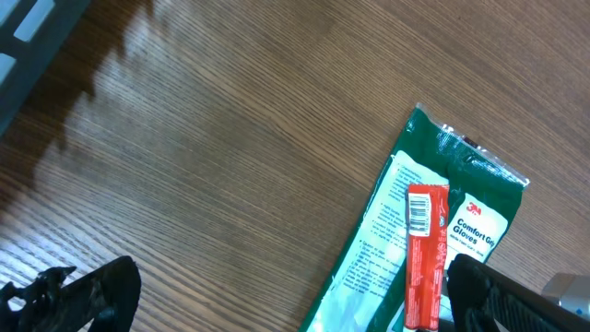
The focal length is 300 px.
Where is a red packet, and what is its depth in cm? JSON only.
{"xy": [427, 196], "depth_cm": 23.7}
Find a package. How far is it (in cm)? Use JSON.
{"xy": [435, 158], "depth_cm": 25.4}
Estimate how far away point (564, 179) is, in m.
0.291
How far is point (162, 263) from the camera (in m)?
0.217
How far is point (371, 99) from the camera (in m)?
0.246
